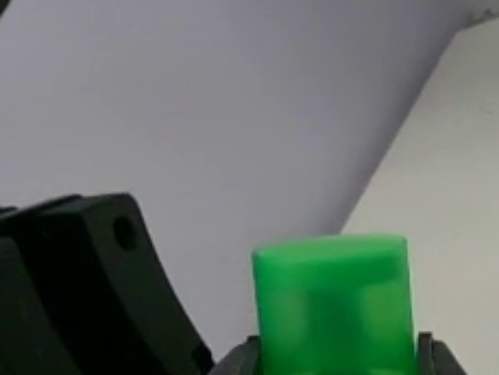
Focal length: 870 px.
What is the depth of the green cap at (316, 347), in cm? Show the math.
Actual size ≈ 2.4 cm
Edge pixels: (264, 352), (412, 339)
Apparent size = √((412 - 264)² + (352 - 339)²) = 149 px
Distance from the camera = focal length · actual size / apparent size = 870 · 2.4 / 149 = 14.0 cm
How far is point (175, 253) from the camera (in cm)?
74.1
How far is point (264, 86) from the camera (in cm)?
79.1
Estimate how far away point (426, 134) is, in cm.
68.1
